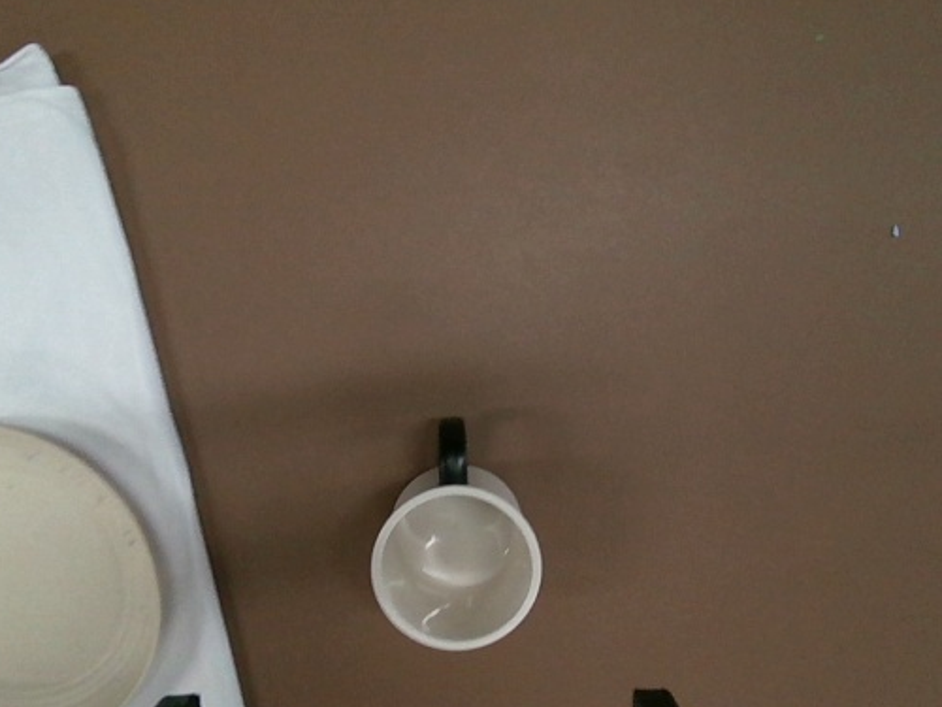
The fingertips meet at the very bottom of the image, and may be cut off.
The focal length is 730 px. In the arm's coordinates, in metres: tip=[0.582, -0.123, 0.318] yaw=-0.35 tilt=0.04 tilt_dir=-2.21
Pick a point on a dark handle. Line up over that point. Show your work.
Dark handle: at (451, 464)
Spot straight below the gripper: (448, 470)
Error right in the picture ≈ 0.001 m
Error up in the picture ≈ 0.003 m
Picture right, in the arm's axes = (cos(yaw), sin(yaw)) = (cos(-0.35), sin(-0.35)) = (0.939, -0.343)
Picture up, in the arm's axes = (-sin(yaw), cos(yaw)) = (0.343, 0.939)
Move = error right · picture right + error up · picture up = 0.001 · (0.939, -0.343) + 0.003 · (0.343, 0.939) = (0.002, 0.002) m
Goal = tip + move = (0.582, -0.123) + (0.002, 0.002) = (0.584, -0.121) m
Length of the move = √(0.002² + 0.002²) = 0.003 m
Lined up to begin with (within 0.02 m)? 0.003 < 0.02, so yes
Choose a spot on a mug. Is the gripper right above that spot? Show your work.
Mug: at (454, 566)
Spot straight below the gripper: (448, 470)
Error right in the picture ≈ 0.002 m
Error up in the picture ≈ -0.078 m
Picture right, in the arm's axes = (cos(yaw), sin(yaw)) = (cos(-0.35), sin(-0.35)) = (0.939, -0.343)
Picture up, in the arm's axes = (-sin(yaw), cos(yaw)) = (0.343, 0.939)
Move = error right · picture right + error up · picture up = 0.002 · (0.939, -0.343) + (-0.078) · (0.343, 0.939) = (-0.025, -0.074) m
Goal = tip + move = (0.582, -0.123) + (-0.025, -0.074) = (0.557, -0.197) m
Length of the move = √((-0.025)² + (-0.074)²) = 0.078 m
Lined up (within 0.02 m)? 0.078 ≥ 0.02, so no
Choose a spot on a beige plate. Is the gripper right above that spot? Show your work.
Beige plate: at (12, 591)
Spot straight below the gripper: (448, 470)
Error right in the picture ≈ -0.296 m
Error up in the picture ≈ -0.090 m
Picture right, in the arm's axes = (cos(yaw), sin(yaw)) = (cos(-0.35), sin(-0.35)) = (0.939, -0.343)
Picture up, in the arm's axes = (-sin(yaw), cos(yaw)) = (0.343, 0.939)
Move = error right · picture right + error up · picture up = -0.296 · (0.939, -0.343) + (-0.090) · (0.343, 0.939) = (-0.309, 0.017) m
Goal = tip + move = (0.582, -0.123) + (-0.309, 0.017) = (0.273, -0.106) m
Length of the move = √((-0.309)² + 0.017²) = 0.309 m
Lined up (within 0.02 m)? 0.309 ≥ 0.02, so no
